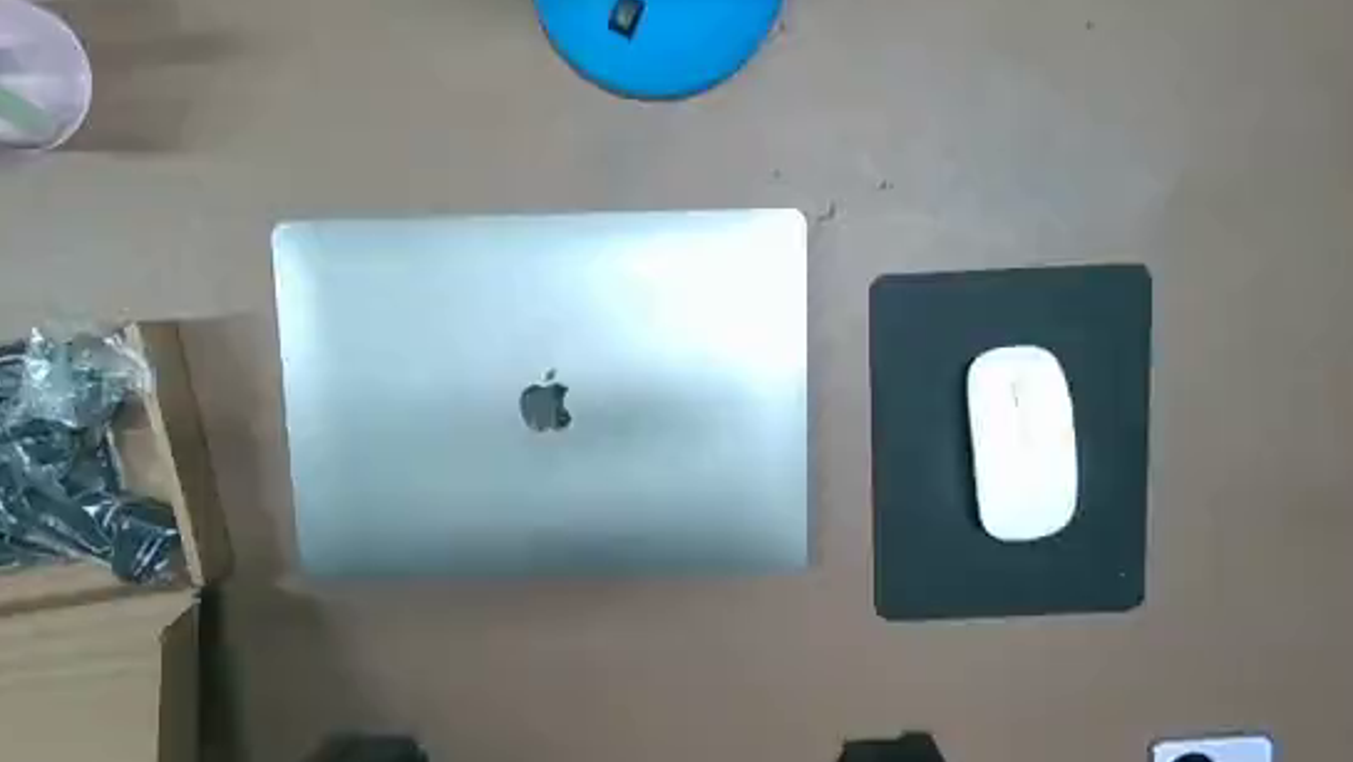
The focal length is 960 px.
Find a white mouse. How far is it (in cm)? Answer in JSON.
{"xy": [1016, 443], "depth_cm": 54.3}
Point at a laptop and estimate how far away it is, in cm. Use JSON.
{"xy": [544, 400], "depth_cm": 56.3}
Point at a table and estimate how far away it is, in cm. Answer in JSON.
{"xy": [1309, 125], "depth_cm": 53.8}
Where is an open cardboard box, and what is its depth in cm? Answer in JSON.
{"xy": [43, 708], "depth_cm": 54.3}
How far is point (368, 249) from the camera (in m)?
0.550
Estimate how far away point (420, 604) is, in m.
0.587
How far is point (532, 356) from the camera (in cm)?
55.9
